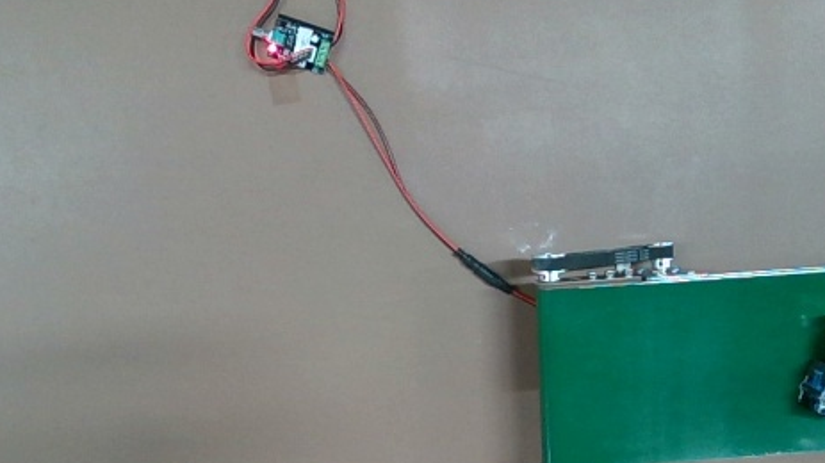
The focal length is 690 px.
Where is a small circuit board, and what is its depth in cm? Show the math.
Position in the image: (302, 41)
Endpoints: (270, 33), (329, 54)
Apparent size = √((329 - 270)² + (54 - 33)²) = 63 px
Physical size ≈ 5.1 cm
Distance from the camera = focal length · physical size / apparent size = 690 · 5.1 / 63 = 55.9 cm
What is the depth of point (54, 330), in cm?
60.5
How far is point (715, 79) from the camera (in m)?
0.58
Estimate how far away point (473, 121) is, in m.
0.58
